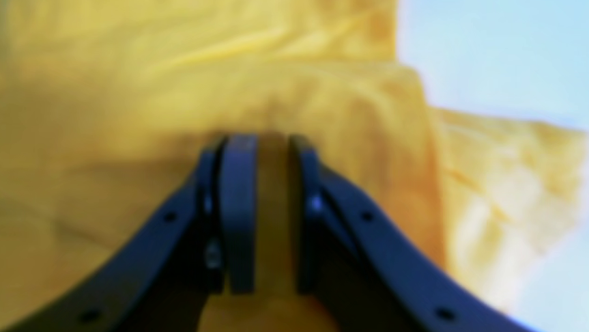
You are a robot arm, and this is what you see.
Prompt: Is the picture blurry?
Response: Yes, it is.

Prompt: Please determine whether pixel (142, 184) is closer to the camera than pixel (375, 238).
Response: Nope

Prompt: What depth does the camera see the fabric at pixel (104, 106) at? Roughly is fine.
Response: ~5 inches

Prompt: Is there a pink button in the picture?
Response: No, there isn't.

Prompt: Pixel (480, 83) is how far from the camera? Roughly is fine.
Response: ~5 inches

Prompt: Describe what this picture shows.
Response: A blurry close-up of dark gripper fingers in front of crumpled yellow fabric, with a pale surface at the right.

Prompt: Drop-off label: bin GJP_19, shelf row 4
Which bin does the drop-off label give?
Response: GJP_19

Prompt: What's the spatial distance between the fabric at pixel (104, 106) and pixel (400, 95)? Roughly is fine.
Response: ~4 inches

